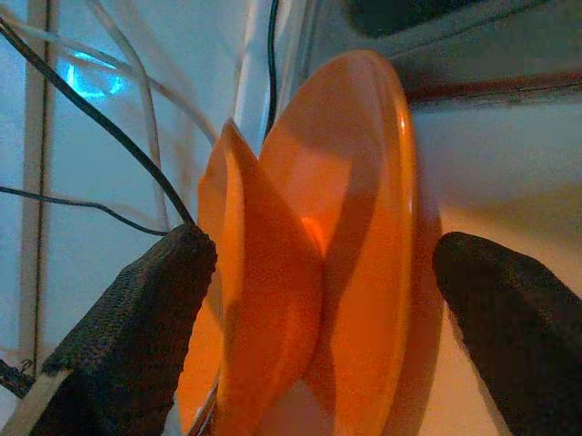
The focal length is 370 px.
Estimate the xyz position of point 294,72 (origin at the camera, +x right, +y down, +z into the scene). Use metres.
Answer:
(-0.001, -0.122, 0.305)

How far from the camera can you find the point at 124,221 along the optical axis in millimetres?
339

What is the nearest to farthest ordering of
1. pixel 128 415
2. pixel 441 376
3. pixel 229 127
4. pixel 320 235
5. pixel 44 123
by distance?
pixel 128 415, pixel 441 376, pixel 229 127, pixel 320 235, pixel 44 123

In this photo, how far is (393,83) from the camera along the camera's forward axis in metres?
0.116

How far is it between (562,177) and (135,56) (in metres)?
0.333

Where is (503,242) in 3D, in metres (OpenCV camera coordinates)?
(0.057, 0.006, 0.100)

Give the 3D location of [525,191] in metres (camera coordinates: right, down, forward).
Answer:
(0.060, -0.007, 0.096)

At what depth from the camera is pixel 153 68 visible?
326 mm

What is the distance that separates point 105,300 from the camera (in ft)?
0.223

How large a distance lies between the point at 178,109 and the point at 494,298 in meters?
0.327

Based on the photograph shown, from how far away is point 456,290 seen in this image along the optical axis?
0.092 m

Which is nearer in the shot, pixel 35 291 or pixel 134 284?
pixel 134 284

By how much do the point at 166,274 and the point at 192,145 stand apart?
29.8 cm

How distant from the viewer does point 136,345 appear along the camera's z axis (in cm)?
6.4

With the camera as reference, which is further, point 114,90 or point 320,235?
point 114,90

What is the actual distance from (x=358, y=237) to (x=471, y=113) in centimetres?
6.0

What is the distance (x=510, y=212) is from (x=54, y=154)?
345 millimetres

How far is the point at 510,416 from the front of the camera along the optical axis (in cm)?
7.5

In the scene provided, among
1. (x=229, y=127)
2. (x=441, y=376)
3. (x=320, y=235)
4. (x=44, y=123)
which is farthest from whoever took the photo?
(x=44, y=123)

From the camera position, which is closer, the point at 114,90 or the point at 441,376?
the point at 441,376

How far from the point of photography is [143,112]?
0.328m

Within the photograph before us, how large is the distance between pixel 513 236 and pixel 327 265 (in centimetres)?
8.5

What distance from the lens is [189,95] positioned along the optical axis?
0.343m
